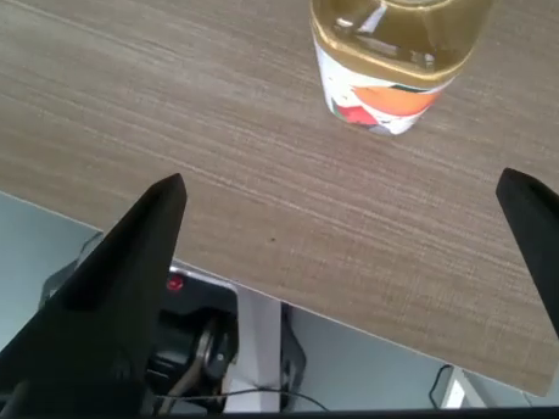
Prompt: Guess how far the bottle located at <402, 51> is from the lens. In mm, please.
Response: 140 mm

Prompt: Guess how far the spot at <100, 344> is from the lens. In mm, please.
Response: 74 mm

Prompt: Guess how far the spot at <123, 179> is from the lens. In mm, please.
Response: 288 mm

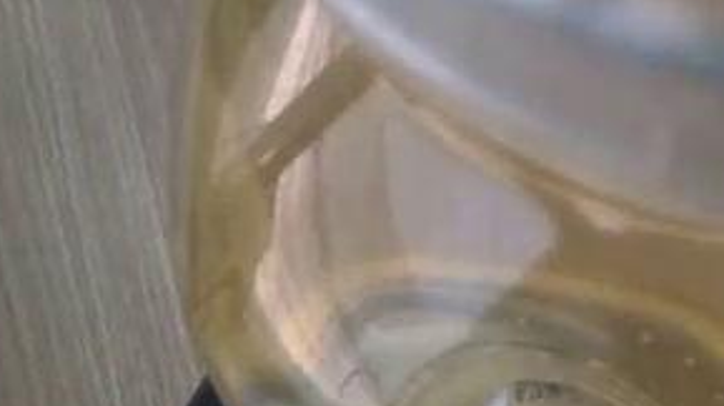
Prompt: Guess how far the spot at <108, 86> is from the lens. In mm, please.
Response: 345 mm

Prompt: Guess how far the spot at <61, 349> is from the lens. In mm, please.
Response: 302 mm

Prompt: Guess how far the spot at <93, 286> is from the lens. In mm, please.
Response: 312 mm

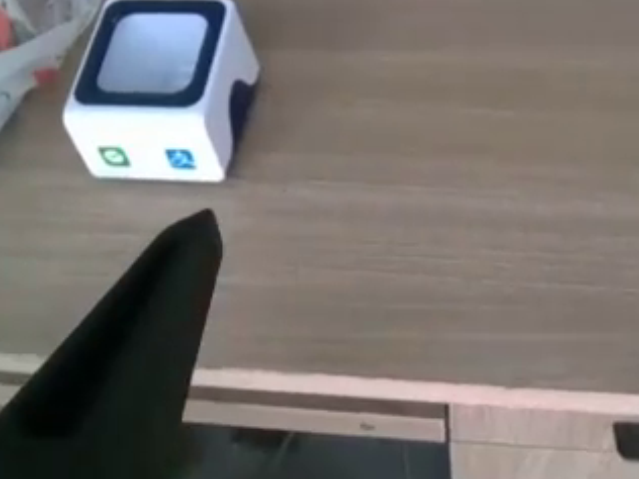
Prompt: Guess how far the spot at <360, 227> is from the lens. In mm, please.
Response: 421 mm

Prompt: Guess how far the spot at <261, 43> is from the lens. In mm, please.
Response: 540 mm

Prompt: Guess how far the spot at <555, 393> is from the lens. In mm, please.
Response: 345 mm

